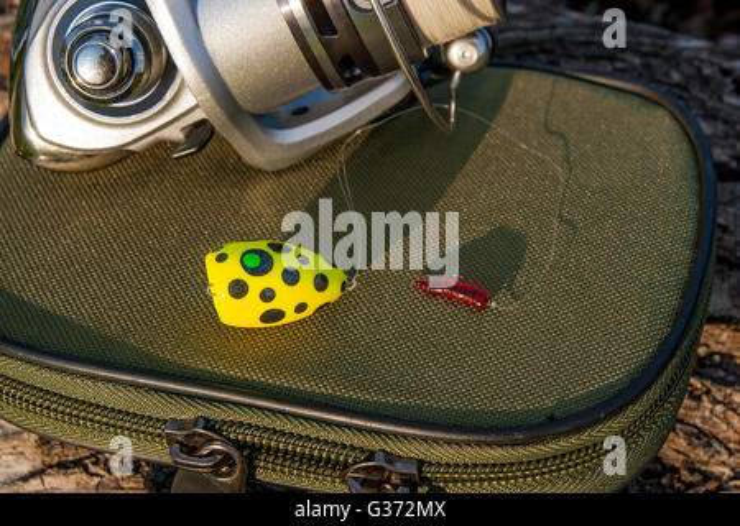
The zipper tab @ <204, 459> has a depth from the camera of 29.4 cm.
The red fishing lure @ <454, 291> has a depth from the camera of 30.7 cm.
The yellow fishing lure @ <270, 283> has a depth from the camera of 29.5 cm.
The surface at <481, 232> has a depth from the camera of 32.6 cm.
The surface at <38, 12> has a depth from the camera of 31.8 cm.
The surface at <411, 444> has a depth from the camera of 28.9 cm.
